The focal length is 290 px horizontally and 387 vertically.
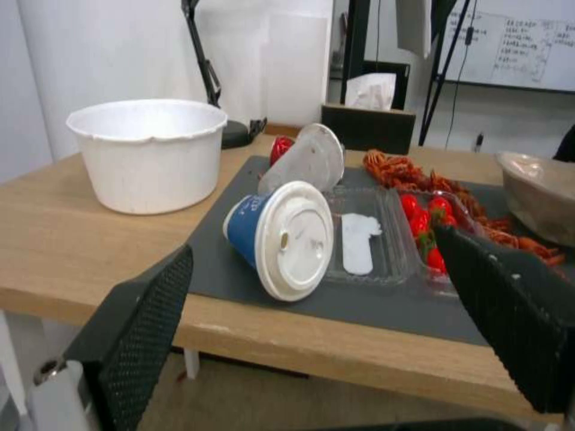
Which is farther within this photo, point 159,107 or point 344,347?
point 159,107

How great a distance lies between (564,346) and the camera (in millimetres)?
65

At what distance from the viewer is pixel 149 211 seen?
1.349 feet

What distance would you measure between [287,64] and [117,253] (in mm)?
562

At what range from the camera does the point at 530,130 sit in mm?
2463

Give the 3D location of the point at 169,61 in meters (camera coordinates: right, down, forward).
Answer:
(-0.333, -0.335, 0.839)

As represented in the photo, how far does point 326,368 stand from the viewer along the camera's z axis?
0.803 ft

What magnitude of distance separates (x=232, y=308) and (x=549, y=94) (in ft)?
10.27

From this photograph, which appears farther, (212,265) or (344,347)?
(212,265)

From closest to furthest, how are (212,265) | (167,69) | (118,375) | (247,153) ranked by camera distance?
(118,375), (212,265), (247,153), (167,69)

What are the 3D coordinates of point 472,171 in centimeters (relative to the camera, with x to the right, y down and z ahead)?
(42.5, -7.7, 65.6)

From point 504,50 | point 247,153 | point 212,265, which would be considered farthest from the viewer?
point 504,50

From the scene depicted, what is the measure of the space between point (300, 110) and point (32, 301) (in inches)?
25.30

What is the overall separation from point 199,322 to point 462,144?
2.92 meters

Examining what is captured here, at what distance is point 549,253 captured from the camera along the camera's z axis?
0.34 meters

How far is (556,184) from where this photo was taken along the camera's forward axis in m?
0.47

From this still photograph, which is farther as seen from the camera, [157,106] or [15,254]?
[157,106]

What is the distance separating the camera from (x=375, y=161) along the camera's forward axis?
58.3cm

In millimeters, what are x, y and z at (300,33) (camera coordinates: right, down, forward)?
(37, -341, 721)

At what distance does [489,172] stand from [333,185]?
0.43 metres

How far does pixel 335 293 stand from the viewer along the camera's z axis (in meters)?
0.30

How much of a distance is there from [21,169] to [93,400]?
1.11m

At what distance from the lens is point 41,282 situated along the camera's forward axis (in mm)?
298
